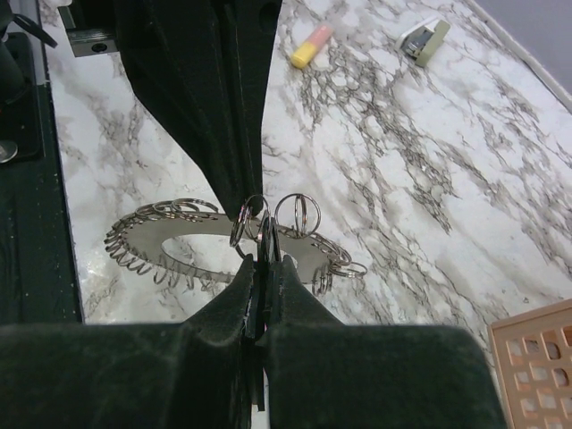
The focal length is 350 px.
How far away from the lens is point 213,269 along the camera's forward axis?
1.098ft

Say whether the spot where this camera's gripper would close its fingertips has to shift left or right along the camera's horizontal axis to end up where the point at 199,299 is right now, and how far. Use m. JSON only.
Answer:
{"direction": "left", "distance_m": 0.075}

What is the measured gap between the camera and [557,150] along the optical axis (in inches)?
19.39

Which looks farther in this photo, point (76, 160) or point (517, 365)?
point (76, 160)

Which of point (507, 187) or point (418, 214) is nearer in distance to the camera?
point (418, 214)

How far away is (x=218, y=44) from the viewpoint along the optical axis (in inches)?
4.38

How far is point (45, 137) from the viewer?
37.5 centimetres

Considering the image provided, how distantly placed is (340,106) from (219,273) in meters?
0.276

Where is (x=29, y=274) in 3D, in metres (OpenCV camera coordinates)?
(-0.229, 0.051, 0.307)

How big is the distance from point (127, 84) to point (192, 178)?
0.163m

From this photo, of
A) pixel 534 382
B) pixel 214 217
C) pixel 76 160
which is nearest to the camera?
pixel 214 217

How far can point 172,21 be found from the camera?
10.0 centimetres

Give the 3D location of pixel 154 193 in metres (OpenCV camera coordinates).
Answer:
(-0.140, -0.024, 0.363)

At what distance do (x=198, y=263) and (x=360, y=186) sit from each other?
0.660ft

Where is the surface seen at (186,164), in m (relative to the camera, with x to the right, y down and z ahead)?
(-0.113, -0.058, 0.386)

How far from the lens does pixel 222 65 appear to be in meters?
0.115

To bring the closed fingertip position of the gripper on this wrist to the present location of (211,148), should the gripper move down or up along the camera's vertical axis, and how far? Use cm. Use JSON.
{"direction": "up", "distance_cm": 4.5}

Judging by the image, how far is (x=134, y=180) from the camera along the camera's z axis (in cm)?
36.7

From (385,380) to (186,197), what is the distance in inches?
14.10

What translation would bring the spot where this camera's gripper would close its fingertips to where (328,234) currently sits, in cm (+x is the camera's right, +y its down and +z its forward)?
(4.8, -0.1, 22.2)

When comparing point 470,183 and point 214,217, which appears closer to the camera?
point 214,217

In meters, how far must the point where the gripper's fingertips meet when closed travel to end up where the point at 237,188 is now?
0.035

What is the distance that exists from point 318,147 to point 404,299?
0.200m

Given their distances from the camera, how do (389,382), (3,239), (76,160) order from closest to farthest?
(389,382)
(3,239)
(76,160)

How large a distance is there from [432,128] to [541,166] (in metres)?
0.158

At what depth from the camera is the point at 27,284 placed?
0.302 m

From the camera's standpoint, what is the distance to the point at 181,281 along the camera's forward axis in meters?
0.325
